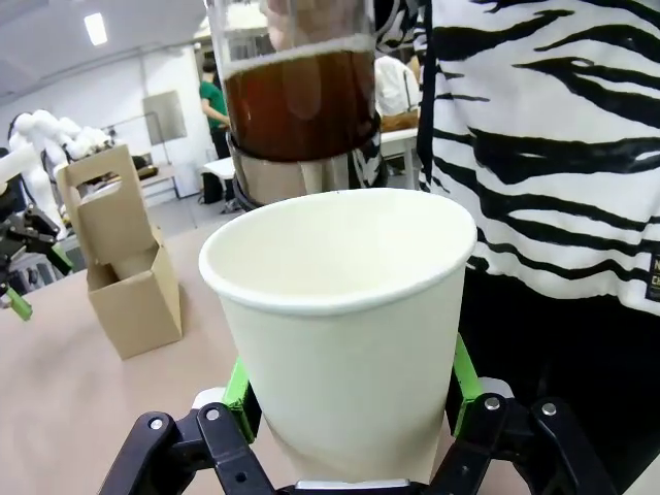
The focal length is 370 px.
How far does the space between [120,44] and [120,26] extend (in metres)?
0.989

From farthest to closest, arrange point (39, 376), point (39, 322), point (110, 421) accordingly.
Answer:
point (39, 322) > point (39, 376) > point (110, 421)

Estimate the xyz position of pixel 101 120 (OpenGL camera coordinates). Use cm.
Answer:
(-370.6, 221.4, -497.7)

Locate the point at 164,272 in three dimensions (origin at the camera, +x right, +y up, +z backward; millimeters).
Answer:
(-198, -19, -416)

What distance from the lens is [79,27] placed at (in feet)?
9.176

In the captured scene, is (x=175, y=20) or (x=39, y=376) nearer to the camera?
(x=39, y=376)

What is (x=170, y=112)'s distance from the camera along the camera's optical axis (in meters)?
5.541

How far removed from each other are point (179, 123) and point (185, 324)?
6.210 meters

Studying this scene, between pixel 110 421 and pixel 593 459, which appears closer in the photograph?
pixel 593 459

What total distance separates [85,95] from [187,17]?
2.297 m

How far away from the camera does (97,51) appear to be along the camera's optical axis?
3.942 m

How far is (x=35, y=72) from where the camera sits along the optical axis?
3556 millimetres

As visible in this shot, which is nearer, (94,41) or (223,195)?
(94,41)

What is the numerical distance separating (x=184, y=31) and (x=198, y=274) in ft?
18.544

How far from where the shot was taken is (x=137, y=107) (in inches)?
205.85

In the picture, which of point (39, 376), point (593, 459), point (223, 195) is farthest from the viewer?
point (223, 195)

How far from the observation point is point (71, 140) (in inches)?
67.04

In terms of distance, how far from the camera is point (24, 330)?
47.5 centimetres

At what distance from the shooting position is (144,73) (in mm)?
5121

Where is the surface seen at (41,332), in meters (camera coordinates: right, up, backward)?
(-0.460, -0.120, -0.461)

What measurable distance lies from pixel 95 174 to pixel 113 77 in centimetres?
622.6

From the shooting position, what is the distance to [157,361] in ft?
1.195

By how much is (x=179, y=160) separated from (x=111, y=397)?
246.22 inches
